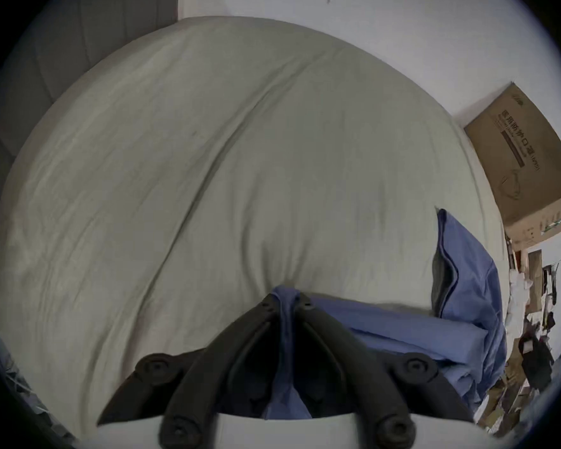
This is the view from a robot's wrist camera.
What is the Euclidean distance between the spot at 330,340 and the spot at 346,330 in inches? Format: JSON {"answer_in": 0.4}
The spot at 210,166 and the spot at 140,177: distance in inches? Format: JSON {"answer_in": 2.3}
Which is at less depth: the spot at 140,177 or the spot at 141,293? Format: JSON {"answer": "spot at 141,293"}
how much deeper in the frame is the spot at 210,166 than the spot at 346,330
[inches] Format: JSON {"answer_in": 2.2}
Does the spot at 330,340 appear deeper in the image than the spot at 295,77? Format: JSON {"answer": false}
